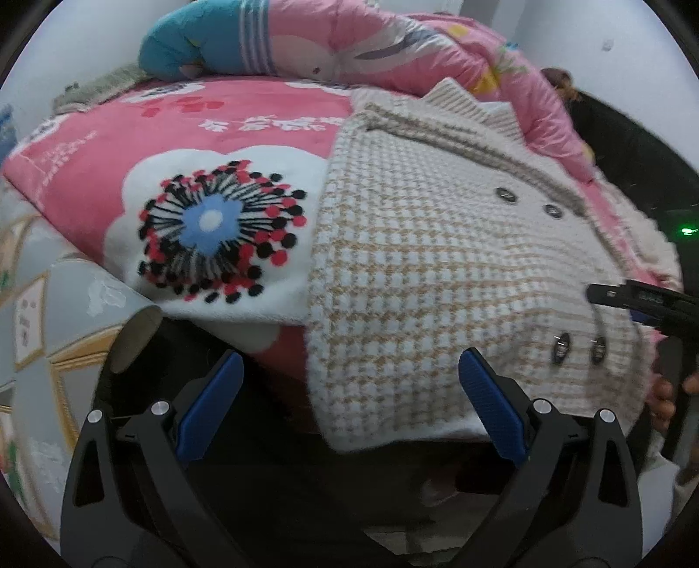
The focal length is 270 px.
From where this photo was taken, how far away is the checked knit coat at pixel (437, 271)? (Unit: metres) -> 0.162 metres
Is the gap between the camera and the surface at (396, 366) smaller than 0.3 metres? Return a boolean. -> True
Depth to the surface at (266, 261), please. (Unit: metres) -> 0.161 metres
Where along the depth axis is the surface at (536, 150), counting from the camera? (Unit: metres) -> 0.610 metres
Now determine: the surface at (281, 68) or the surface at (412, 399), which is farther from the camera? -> The surface at (281, 68)
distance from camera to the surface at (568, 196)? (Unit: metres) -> 0.316 metres
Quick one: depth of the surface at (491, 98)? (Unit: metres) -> 0.543 metres
